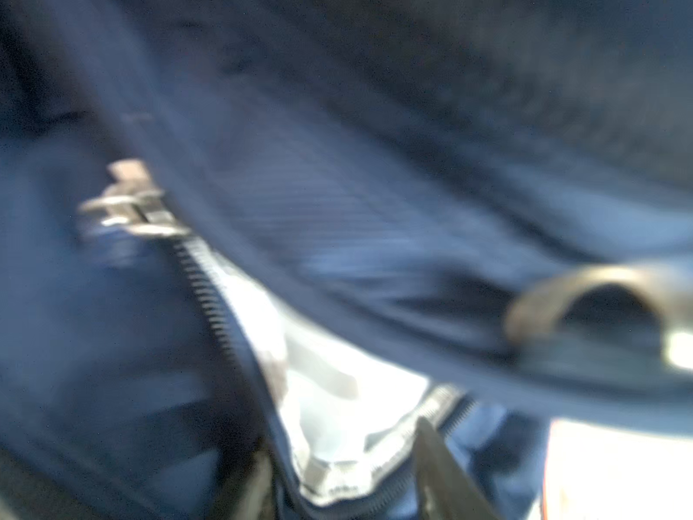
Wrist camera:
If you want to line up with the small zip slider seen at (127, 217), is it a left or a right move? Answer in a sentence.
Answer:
With respect to the fingers, the small zip slider seen at (127, 217) is located on the left.
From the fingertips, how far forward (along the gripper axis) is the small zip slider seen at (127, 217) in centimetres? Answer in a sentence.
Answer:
Moving straight along its axis, the tool tip reaches the level of the small zip slider seen at (127, 217) after 0.7 cm.
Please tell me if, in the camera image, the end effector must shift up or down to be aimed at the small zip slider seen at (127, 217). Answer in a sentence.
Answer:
Judging by the wrist camera, the tool tip reaches alignment with the small zip slider seen at (127, 217) by moving up.
